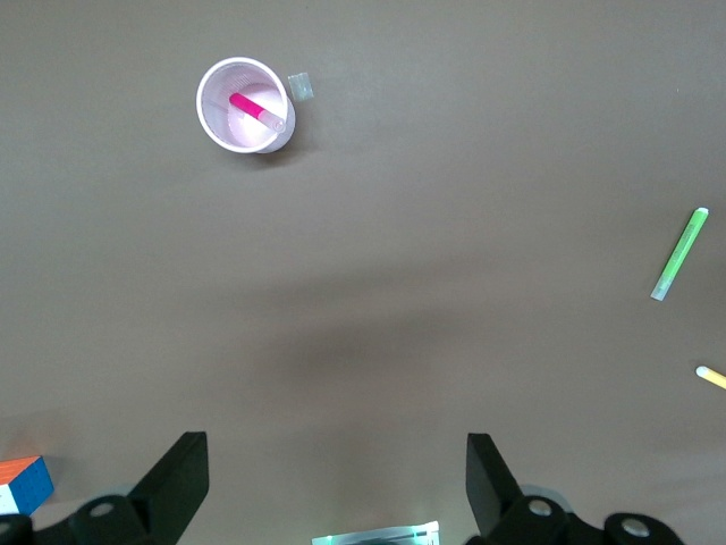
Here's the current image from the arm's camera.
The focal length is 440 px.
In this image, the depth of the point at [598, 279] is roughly 589 mm.
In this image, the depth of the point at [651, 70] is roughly 531 mm.
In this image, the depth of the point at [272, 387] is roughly 608 mm.
